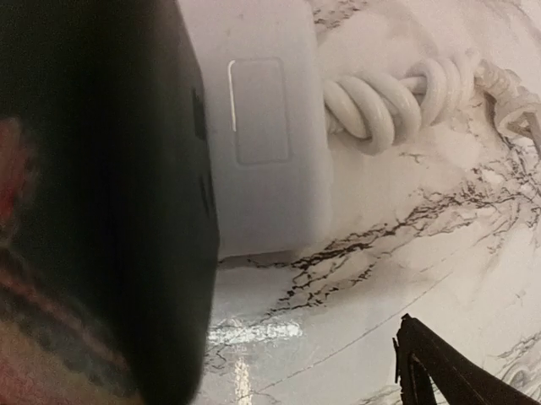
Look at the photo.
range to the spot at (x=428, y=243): 120 millimetres.
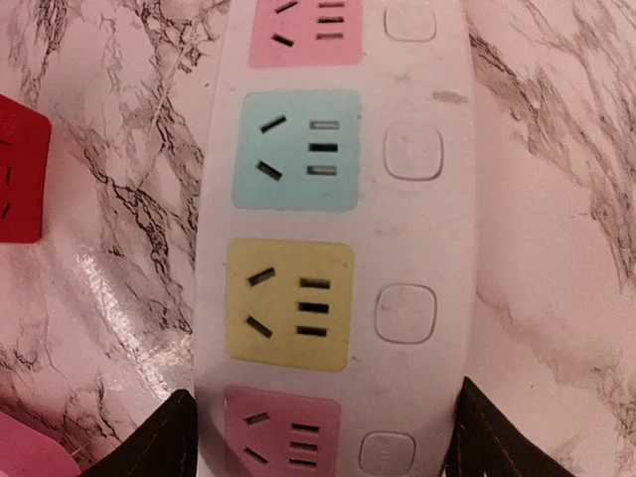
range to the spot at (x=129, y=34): 126 millimetres.
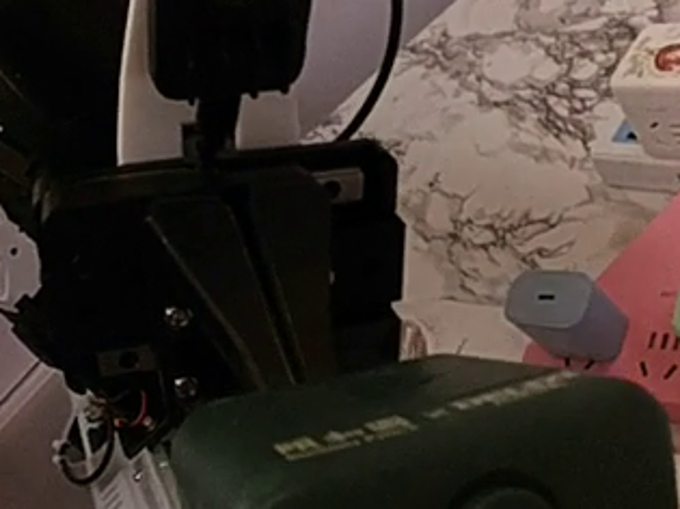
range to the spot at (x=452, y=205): 550 millimetres.
